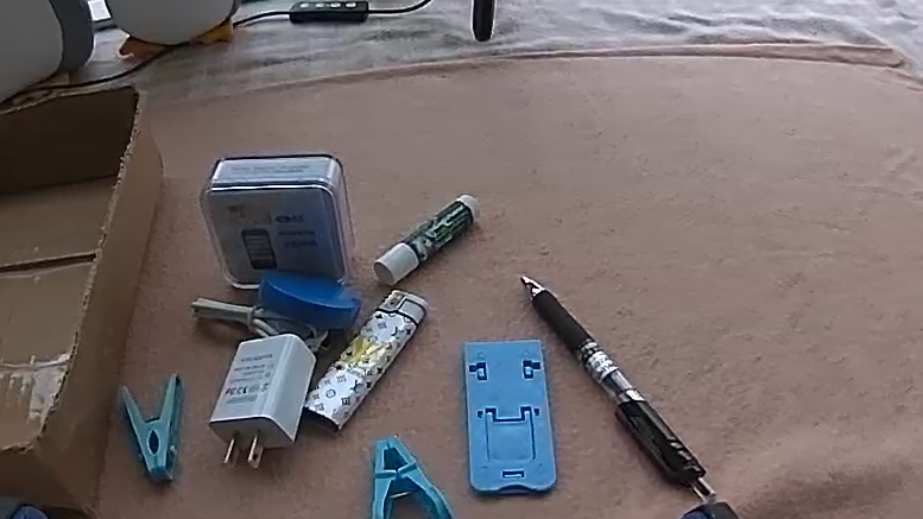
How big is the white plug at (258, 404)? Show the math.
True size ≈ 5.2 cm
Edge pixels: (247, 447), (278, 335)
Apparent size = √((278 - 247)² + (447 - 335)²) = 116 px
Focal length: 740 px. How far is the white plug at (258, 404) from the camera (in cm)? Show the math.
Distance from the camera = focal length · true size / apparent size = 740 · 5.2 / 116 = 33.2 cm
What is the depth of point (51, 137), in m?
0.448
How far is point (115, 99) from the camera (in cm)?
43.4
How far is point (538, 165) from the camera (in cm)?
44.3
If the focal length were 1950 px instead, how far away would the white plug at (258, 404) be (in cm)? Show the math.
Distance from the camera = focal length · true size / apparent size = 1950 · 5.2 / 116 = 87.4 cm
